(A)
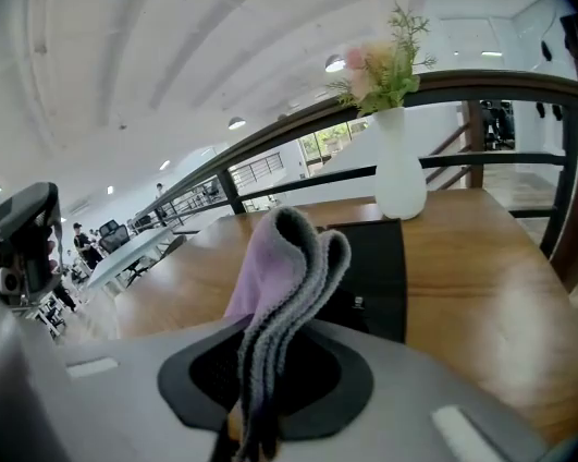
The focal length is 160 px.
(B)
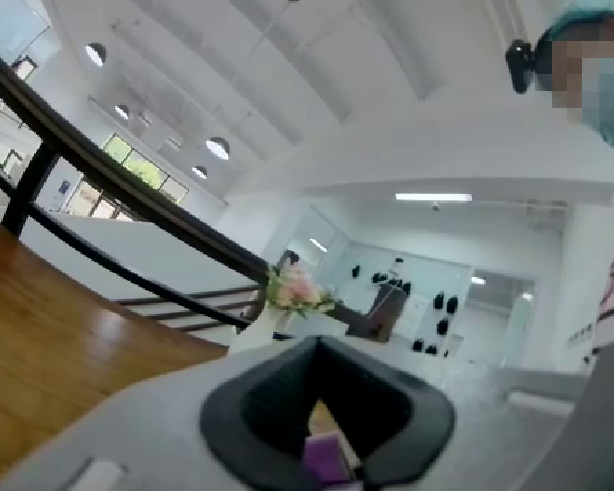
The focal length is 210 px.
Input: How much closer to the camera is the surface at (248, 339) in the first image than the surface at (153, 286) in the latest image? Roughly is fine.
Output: 492 mm
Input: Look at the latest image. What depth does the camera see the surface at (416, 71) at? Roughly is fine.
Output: about 2004 mm
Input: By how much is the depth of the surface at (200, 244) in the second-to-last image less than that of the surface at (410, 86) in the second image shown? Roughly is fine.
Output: 1561 mm
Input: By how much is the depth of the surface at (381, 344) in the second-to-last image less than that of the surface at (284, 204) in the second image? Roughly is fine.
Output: 3847 mm
